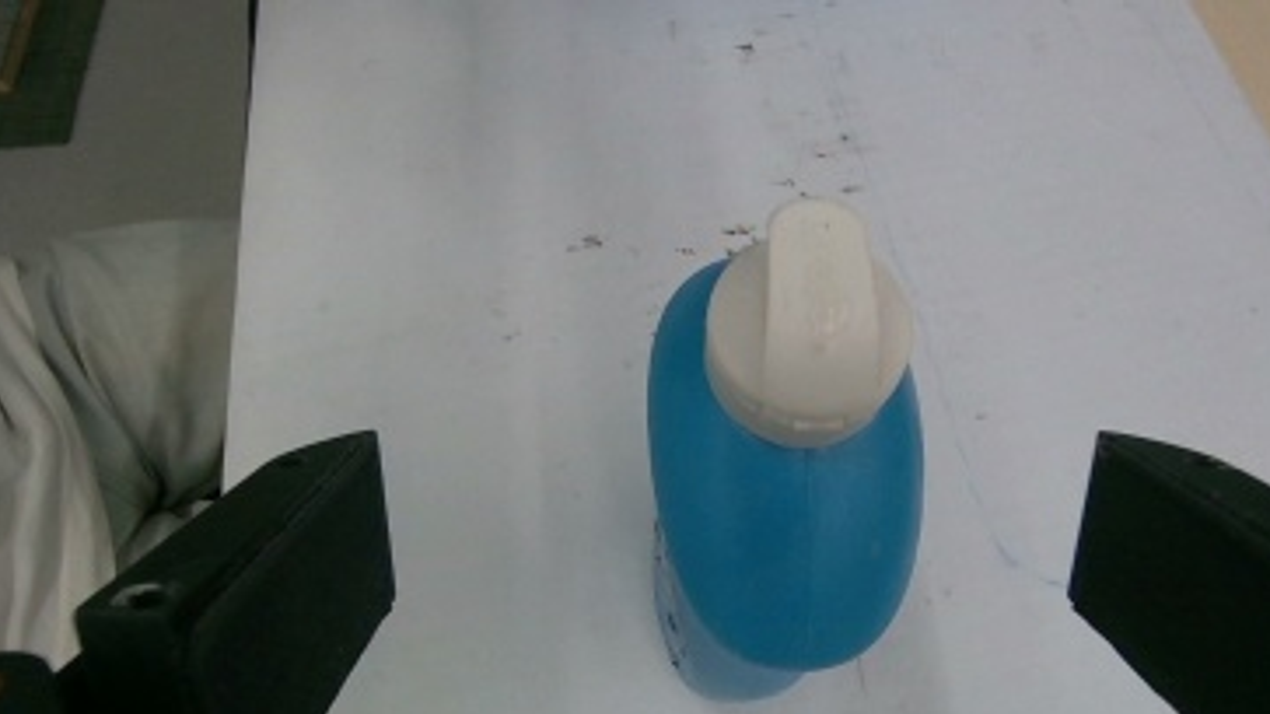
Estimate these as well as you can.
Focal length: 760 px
the bottle at pixel (781, 404) grasp width: 0.049 meters.
the white cap at pixel (806, 306) measured width: 0.032 meters.
the white cap at pixel (806, 306) distance from lens: 0.111 meters.
